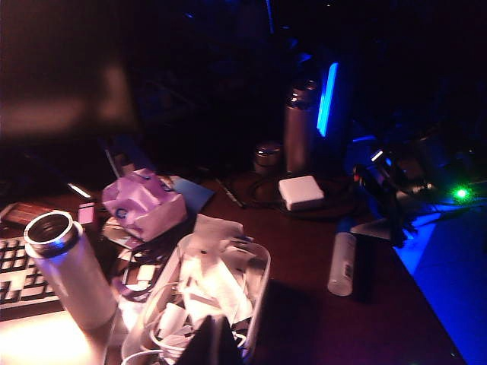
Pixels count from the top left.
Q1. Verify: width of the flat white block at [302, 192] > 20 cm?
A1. no

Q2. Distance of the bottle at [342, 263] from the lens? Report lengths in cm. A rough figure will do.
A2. 58

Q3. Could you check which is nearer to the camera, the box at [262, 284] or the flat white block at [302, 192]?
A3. box

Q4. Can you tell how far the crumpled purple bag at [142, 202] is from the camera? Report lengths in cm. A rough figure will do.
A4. 63

